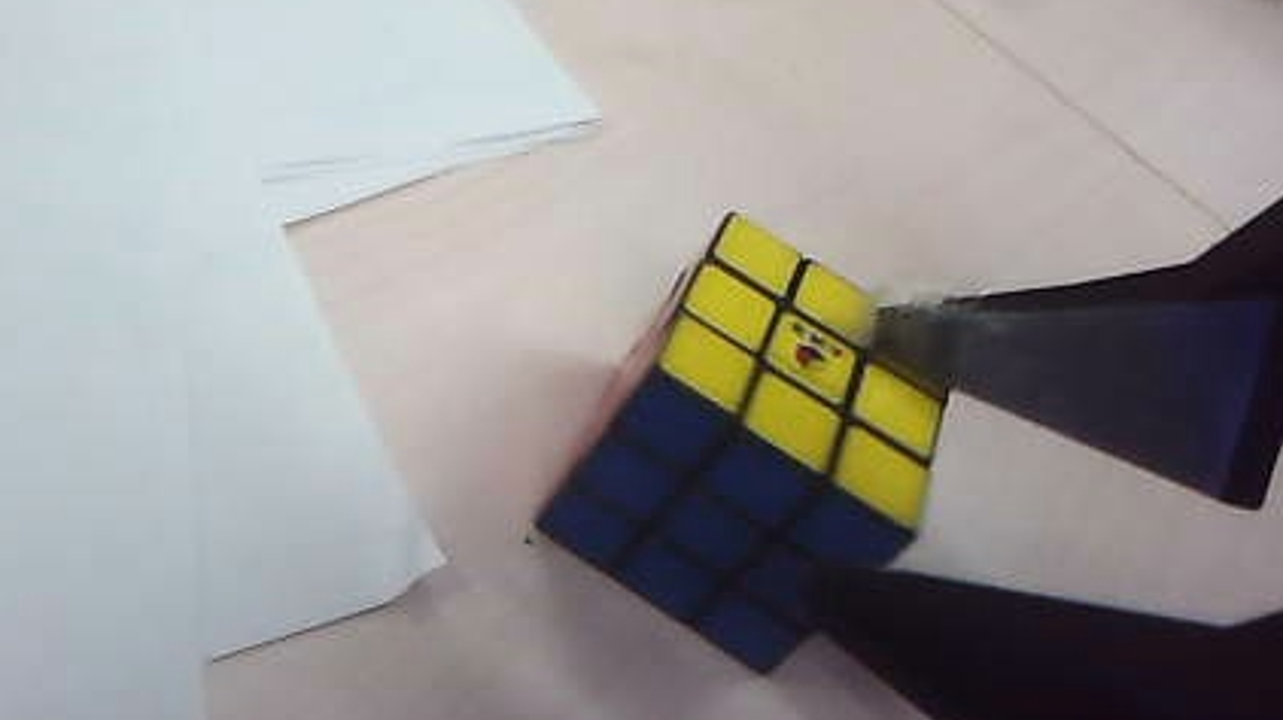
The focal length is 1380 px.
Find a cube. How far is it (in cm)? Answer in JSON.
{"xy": [764, 448], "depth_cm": 25.1}
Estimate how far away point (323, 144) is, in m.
0.347
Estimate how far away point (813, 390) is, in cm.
26.5
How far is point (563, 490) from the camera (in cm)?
28.1
